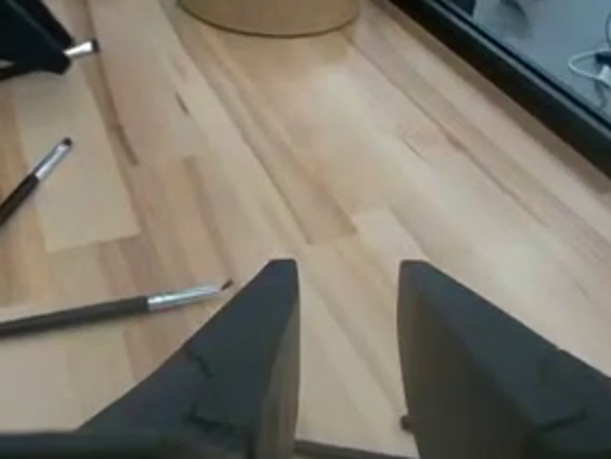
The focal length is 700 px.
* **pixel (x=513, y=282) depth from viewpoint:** 32 cm
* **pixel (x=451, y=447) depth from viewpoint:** 9 cm
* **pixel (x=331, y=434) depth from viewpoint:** 25 cm
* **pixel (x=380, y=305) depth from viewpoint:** 30 cm
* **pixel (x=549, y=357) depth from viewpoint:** 8 cm
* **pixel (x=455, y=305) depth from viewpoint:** 9 cm
